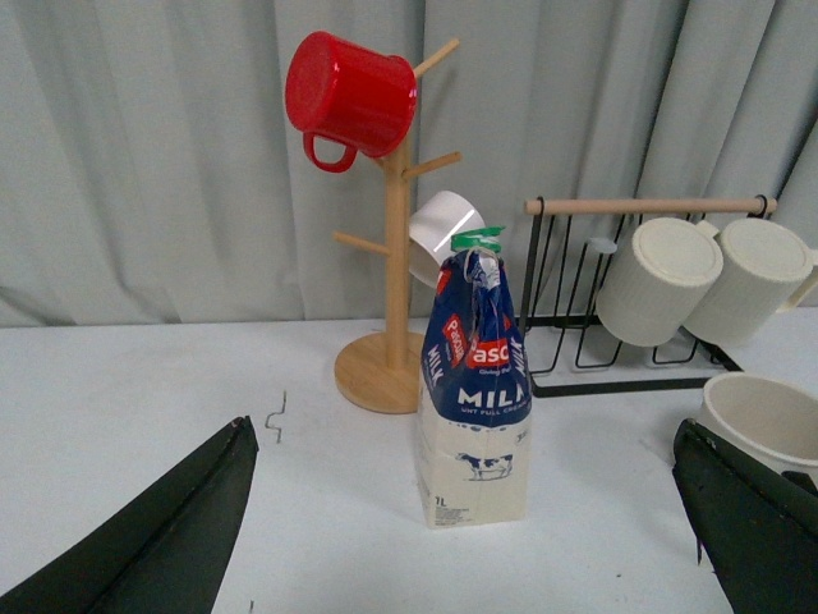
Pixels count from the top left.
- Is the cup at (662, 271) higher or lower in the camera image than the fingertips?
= higher
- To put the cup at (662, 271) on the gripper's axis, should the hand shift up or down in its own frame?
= down
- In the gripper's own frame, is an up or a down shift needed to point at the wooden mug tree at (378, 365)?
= down
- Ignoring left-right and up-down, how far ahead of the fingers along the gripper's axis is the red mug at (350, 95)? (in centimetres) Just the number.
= 28.1
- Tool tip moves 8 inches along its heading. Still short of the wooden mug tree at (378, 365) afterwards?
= yes
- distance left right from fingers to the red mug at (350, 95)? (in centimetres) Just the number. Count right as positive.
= -4.6
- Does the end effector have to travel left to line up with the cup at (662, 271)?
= no
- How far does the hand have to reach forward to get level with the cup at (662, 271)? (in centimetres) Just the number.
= 29.6
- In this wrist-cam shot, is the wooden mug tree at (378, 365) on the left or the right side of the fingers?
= left
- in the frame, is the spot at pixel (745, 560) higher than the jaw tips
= no
